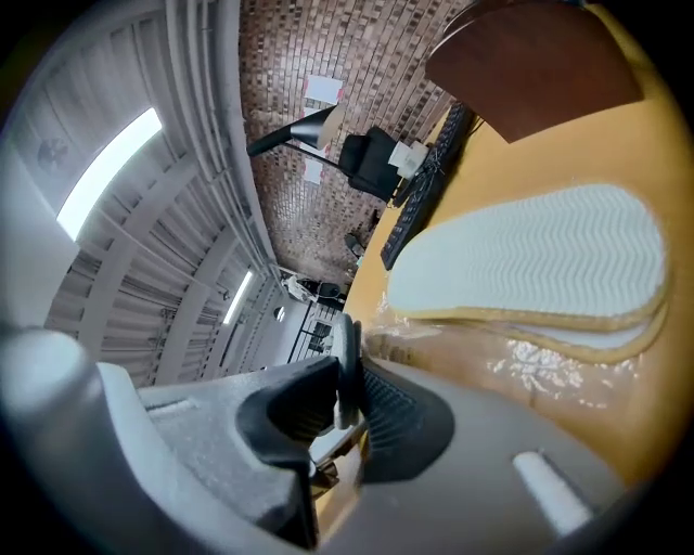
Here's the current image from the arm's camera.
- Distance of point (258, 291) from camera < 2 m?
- no
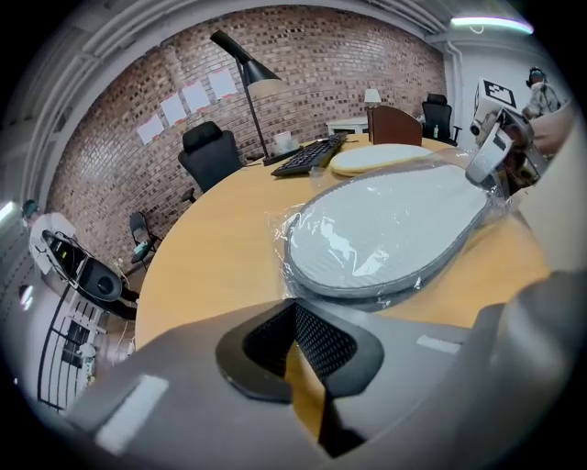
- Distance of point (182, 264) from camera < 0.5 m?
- yes
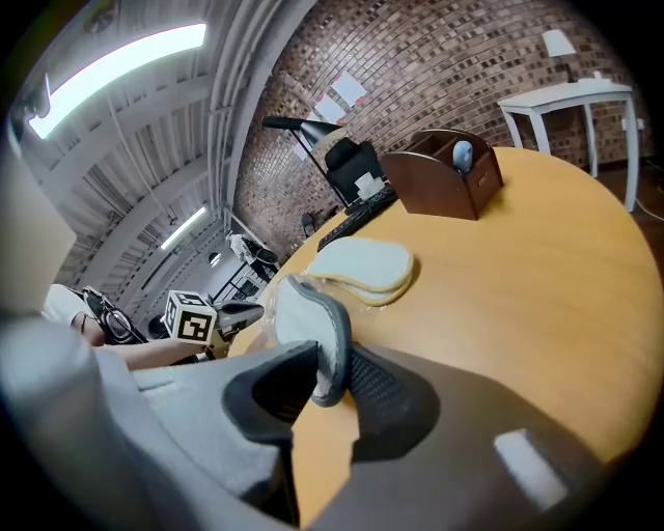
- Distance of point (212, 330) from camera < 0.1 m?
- no
